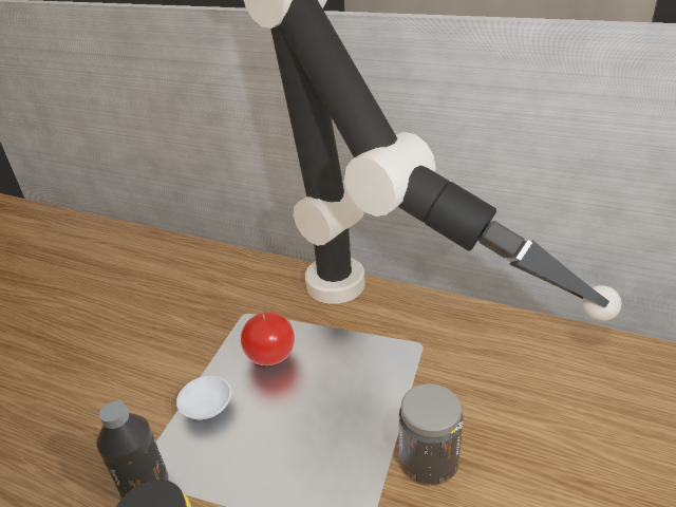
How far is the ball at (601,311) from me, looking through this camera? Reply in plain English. Roughly 683 mm.
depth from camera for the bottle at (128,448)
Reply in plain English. It's roughly 672 mm from the lens.
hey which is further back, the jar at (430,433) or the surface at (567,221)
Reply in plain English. The surface at (567,221), by depth.
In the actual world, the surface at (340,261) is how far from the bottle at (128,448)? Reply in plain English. 458 mm or so.
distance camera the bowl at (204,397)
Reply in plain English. Estimated at 858 mm.
